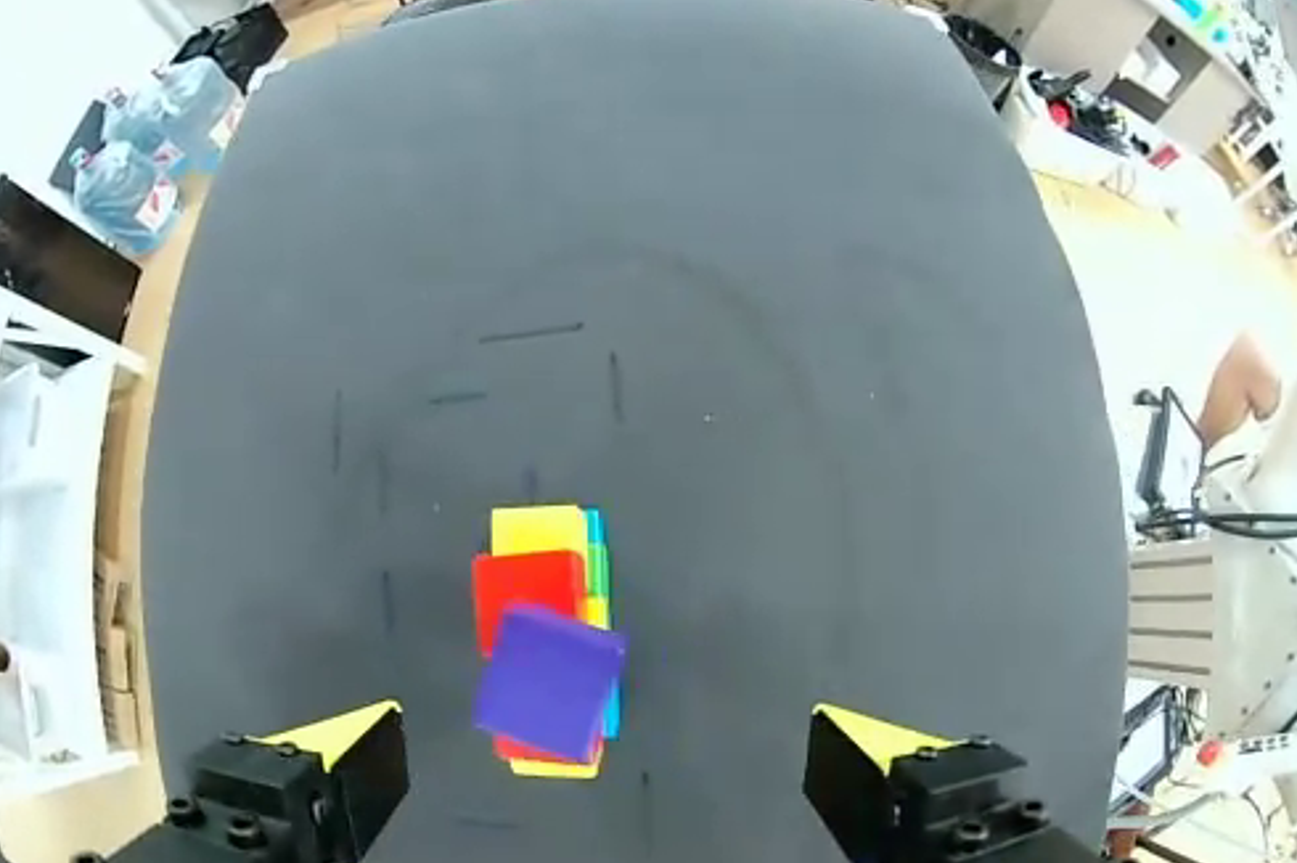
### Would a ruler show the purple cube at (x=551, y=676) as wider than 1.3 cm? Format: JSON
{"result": true}

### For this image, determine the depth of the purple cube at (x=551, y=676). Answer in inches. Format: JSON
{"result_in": 5.6}

